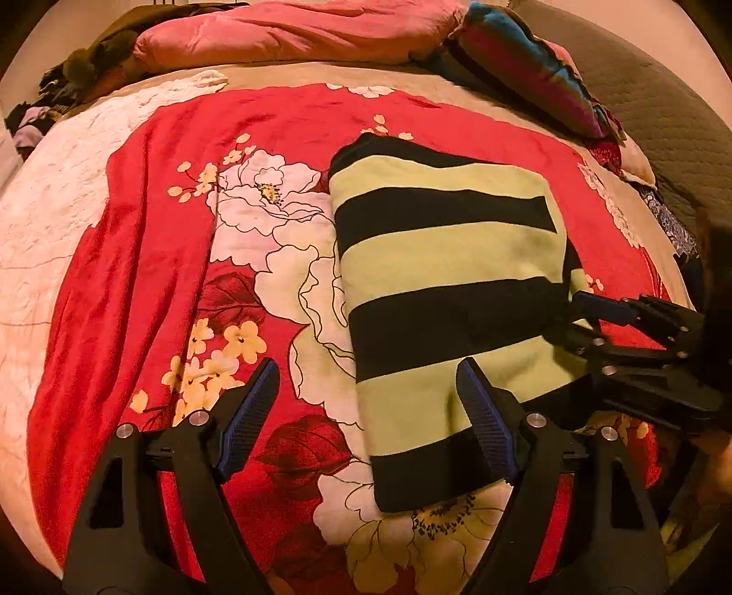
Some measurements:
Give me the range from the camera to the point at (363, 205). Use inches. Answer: about 7.3 inches
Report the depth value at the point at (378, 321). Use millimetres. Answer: about 152 millimetres
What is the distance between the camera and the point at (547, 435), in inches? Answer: about 2.5 inches
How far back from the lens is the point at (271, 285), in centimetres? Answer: about 19.8 centimetres
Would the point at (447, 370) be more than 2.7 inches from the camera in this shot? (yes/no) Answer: yes
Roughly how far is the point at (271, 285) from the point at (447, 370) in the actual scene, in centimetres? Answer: about 13.4 centimetres
